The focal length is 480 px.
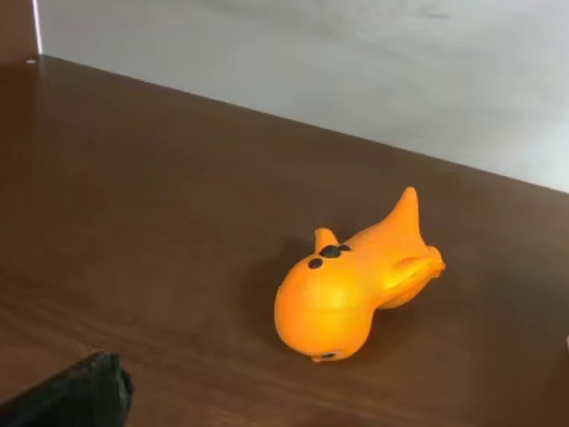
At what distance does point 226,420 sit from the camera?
0.271 meters

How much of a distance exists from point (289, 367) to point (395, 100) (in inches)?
15.59

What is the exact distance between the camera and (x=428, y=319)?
1.155ft

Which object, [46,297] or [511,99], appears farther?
[511,99]

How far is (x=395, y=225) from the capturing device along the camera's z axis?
1.143ft

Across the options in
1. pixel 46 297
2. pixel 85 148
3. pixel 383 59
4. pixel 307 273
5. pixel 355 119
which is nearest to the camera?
pixel 307 273

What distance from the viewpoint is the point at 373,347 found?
12.79 inches

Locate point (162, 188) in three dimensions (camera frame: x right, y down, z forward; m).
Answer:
(-0.111, -0.023, 0.463)

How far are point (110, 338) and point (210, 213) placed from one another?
154mm

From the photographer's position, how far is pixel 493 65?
0.530 metres

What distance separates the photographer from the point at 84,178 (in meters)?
0.463

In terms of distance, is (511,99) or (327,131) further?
(327,131)

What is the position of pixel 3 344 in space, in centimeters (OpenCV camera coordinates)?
(-16.1, 7.6, 30.3)

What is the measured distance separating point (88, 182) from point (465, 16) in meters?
0.433

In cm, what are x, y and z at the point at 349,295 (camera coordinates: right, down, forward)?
(3.9, 4.9, 28.3)

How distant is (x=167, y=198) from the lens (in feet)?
1.478

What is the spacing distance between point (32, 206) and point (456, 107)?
0.458 meters

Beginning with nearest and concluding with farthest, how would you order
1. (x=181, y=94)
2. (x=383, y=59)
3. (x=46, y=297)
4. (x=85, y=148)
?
(x=46, y=297), (x=85, y=148), (x=383, y=59), (x=181, y=94)

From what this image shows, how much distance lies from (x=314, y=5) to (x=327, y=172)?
0.684 ft

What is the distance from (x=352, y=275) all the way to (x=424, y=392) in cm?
9.1

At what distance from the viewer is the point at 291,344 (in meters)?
0.292

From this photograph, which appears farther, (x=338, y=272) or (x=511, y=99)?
(x=511, y=99)

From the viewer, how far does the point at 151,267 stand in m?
0.372
